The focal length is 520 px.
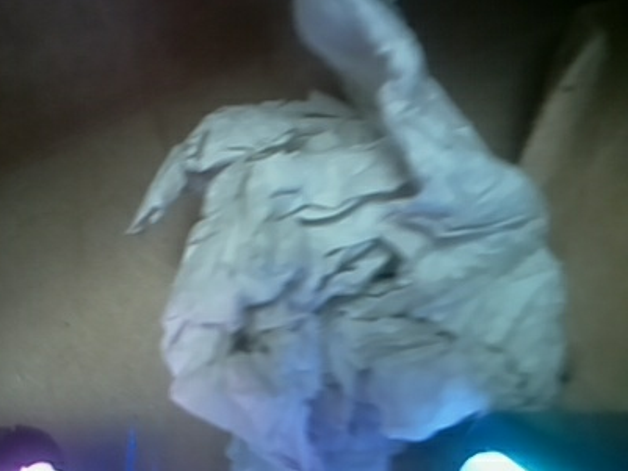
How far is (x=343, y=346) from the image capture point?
0.064 metres

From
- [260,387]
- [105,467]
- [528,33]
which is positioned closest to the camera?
[260,387]

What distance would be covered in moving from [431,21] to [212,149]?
5.1 centimetres

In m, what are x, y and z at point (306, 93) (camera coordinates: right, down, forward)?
(-0.001, -0.025, 0.093)

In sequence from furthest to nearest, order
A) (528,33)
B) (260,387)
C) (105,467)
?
1. (528,33)
2. (105,467)
3. (260,387)

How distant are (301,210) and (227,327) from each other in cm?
1.6

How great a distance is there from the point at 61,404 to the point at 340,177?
58mm

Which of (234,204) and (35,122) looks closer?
(234,204)

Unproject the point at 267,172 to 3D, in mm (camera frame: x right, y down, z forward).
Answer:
(-5, -7, 62)

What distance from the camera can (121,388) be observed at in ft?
0.262

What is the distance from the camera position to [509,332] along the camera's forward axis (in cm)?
6.6

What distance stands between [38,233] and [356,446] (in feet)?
0.199

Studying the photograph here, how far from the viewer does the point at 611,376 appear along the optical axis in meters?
0.093

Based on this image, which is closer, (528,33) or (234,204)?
(234,204)

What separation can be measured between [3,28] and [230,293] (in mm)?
69

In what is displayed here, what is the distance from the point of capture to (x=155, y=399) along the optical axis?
0.080 meters

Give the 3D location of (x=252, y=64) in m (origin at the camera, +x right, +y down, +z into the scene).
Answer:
(-0.011, -0.030, 0.092)

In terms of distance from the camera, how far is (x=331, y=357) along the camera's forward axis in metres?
0.064

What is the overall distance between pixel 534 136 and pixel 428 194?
0.108 feet

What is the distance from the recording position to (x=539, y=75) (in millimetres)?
99

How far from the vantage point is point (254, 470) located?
0.066 meters

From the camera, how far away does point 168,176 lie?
0.070 metres
